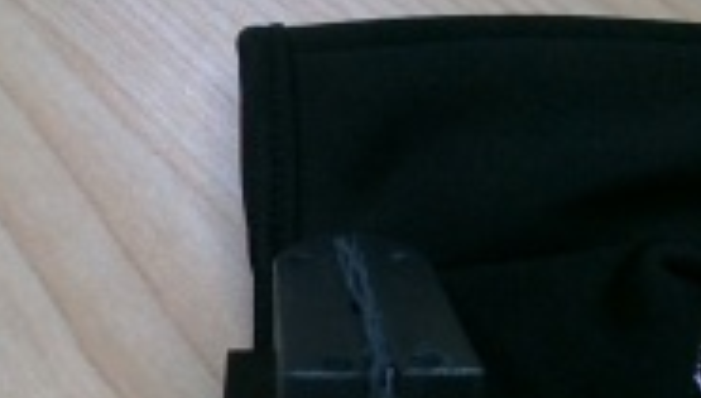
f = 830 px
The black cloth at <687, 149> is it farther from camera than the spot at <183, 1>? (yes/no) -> no
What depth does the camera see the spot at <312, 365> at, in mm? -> about 76 millimeters
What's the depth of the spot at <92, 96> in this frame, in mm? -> about 136 millimeters
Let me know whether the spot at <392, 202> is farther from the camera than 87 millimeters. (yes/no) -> yes
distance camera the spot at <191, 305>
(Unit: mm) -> about 118 millimeters
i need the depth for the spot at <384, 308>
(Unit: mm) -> about 84 millimeters
